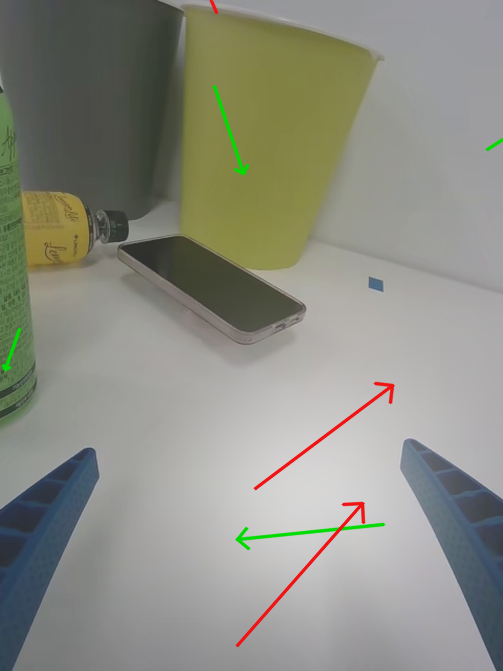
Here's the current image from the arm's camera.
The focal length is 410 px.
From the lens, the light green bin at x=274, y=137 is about 39.0 centimetres away.
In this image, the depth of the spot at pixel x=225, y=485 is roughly 22.3 centimetres.
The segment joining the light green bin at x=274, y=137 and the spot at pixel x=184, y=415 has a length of 28.0 centimetres.
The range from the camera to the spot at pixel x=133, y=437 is 23.7 centimetres.
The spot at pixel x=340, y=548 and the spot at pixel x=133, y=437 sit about 12.7 centimetres from each other.
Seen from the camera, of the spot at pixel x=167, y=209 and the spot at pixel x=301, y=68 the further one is the spot at pixel x=167, y=209.
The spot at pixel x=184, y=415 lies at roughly 26.0 centimetres from the camera.
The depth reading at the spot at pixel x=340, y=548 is 20.6 centimetres.
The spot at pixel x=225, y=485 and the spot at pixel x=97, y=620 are 8.4 centimetres apart.
